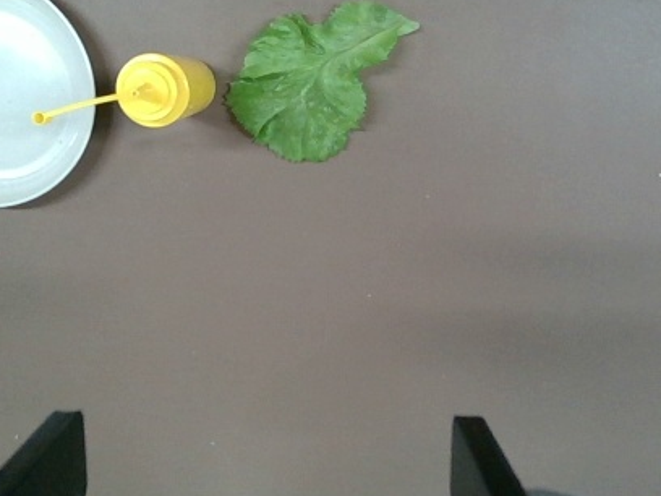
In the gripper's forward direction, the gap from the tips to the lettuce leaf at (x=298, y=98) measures 15.1 inches.
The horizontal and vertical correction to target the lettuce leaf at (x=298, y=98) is 0.0 inches right and 4.1 inches up.
